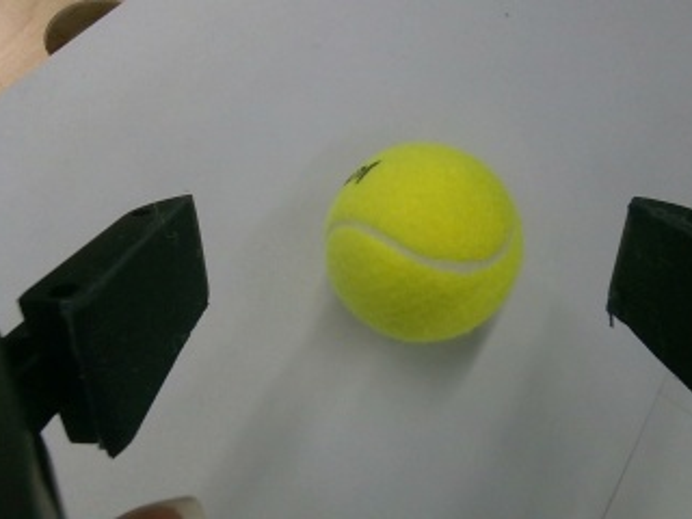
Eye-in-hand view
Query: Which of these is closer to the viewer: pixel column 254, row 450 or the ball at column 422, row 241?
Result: the ball at column 422, row 241
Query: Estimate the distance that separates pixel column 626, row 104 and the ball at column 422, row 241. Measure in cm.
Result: around 17.3 cm
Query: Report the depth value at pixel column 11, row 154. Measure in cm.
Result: around 20.8 cm
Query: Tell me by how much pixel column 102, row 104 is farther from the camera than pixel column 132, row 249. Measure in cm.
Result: around 14.1 cm
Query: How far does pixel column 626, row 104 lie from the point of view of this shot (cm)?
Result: around 22.9 cm
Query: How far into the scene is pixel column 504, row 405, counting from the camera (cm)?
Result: around 17.7 cm
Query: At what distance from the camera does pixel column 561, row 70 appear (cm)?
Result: around 23.5 cm
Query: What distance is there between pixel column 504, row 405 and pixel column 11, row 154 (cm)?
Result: around 22.8 cm
